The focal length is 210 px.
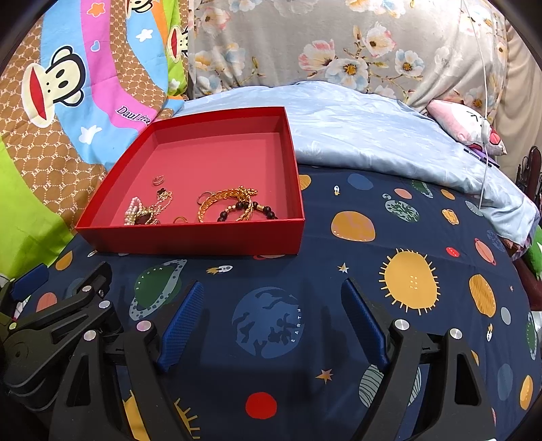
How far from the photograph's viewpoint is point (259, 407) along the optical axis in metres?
0.093

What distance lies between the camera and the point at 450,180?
0.283 meters

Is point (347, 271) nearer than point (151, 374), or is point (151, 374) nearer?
point (151, 374)

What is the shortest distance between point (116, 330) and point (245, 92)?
3.184 feet

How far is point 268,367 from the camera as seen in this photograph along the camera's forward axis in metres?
0.114

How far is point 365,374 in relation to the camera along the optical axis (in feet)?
0.341

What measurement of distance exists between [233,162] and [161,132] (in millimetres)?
169

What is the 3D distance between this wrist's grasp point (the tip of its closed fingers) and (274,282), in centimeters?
3.4

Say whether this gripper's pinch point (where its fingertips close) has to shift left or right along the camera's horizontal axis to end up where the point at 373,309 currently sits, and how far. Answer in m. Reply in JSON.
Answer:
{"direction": "right", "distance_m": 0.045}

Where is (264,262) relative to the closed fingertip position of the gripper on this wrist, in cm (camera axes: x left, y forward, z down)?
(0.8, 4.9, -0.7)

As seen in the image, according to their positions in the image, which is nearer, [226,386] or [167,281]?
[226,386]

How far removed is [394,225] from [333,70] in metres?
0.963

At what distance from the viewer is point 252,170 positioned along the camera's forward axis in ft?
0.873

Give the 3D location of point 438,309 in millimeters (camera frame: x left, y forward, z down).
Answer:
(-146, 130, 71)

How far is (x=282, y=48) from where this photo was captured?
72.4cm

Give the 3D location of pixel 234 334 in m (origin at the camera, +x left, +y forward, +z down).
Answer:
(0.026, 0.131, 0.073)

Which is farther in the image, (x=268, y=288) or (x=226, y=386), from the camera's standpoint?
(x=268, y=288)

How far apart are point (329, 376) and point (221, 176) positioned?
0.805 ft

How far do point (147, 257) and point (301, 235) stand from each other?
150mm

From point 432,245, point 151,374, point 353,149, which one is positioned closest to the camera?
point 151,374

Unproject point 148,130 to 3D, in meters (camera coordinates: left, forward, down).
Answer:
(0.215, 0.290, -0.170)

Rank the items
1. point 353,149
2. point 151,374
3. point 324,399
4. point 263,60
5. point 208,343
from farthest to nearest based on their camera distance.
1. point 263,60
2. point 353,149
3. point 208,343
4. point 324,399
5. point 151,374

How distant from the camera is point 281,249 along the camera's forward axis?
17.7 centimetres

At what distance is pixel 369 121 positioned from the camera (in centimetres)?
50.3

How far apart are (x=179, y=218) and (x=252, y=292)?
0.398ft

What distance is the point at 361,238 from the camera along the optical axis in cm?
19.8

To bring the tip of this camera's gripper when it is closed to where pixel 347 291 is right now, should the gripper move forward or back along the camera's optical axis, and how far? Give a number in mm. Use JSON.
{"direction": "back", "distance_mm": 27}
